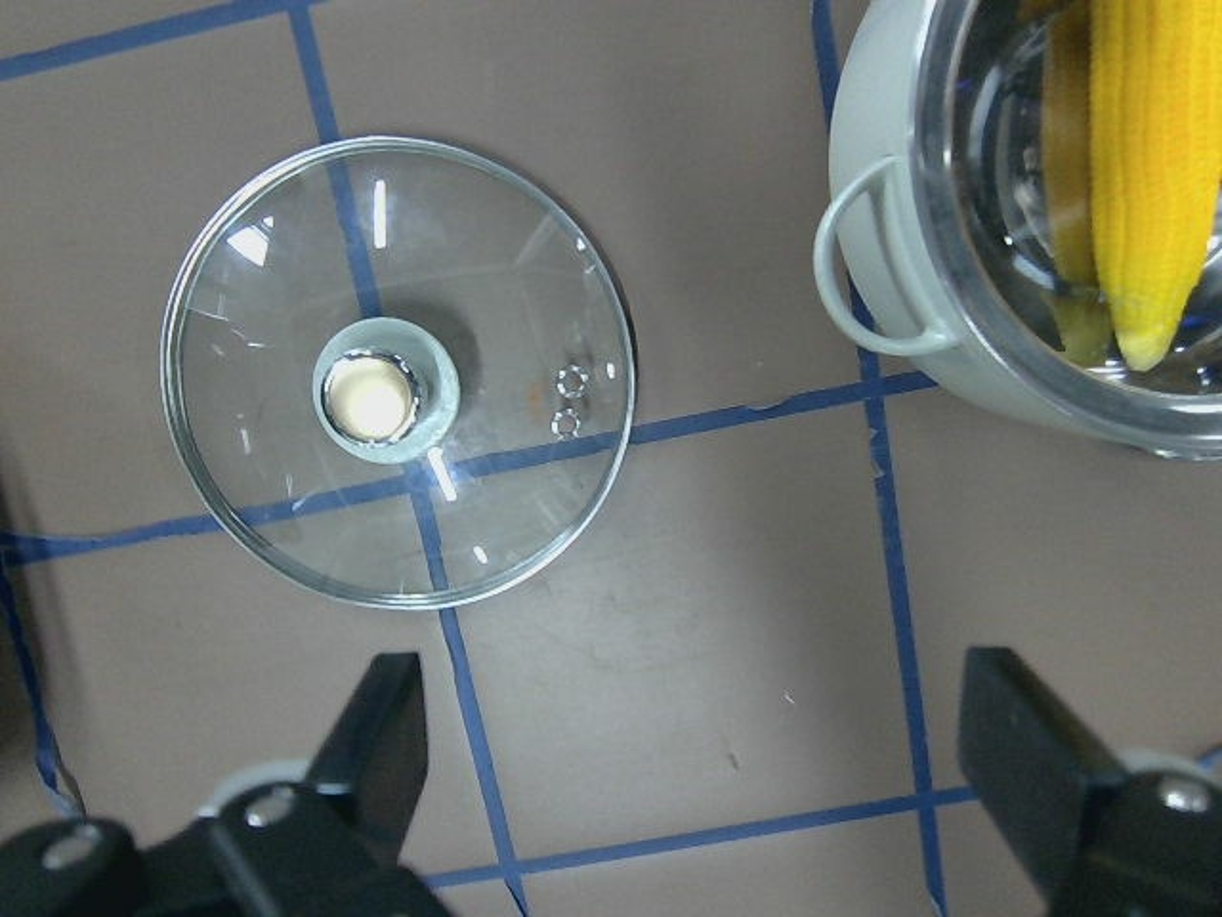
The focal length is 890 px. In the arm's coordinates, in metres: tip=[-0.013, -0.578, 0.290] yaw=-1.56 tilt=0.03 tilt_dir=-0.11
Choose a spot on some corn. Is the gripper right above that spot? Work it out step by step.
Corn: at (1156, 62)
Where the gripper would land: (660, 425)
Error right in the image: about 0.190 m
Error up in the image: about 0.151 m
Image right, in the arm's axes = (cos(yaw), sin(yaw)) = (cos(-1.56), sin(-1.56)) = (0.011, -1.000)
Image up, in the arm's axes = (-sin(yaw), cos(yaw)) = (1.000, 0.011)
Move = error right * image right + error up * image up = 0.190 * (0.011, -1.000) + 0.151 * (1.000, 0.011) = (0.153, -0.188) m
New position = tip + move = (-0.013, -0.578) + (0.153, -0.188) = (0.140, -0.766) m
Distance to move = sqrt(0.153^2 + (-0.188)^2) = 0.242 m
Lined up (within 0.02 m)? 0.242 >= 0.02, so no
